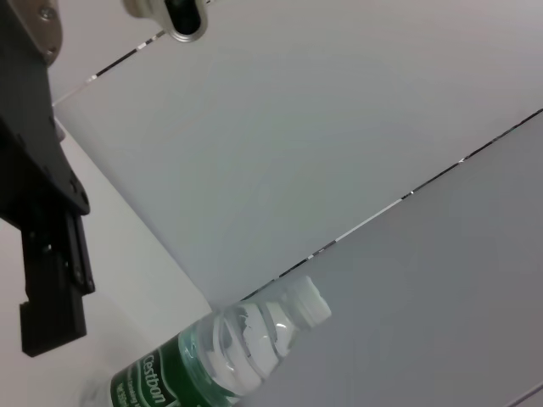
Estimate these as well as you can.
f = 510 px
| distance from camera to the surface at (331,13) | 27.4 in |
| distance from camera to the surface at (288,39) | 27.5 in |
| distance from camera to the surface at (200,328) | 13.5 in |
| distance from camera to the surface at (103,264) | 20.8 in |
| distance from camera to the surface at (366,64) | 28.7 in |
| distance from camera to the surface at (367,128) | 30.2 in |
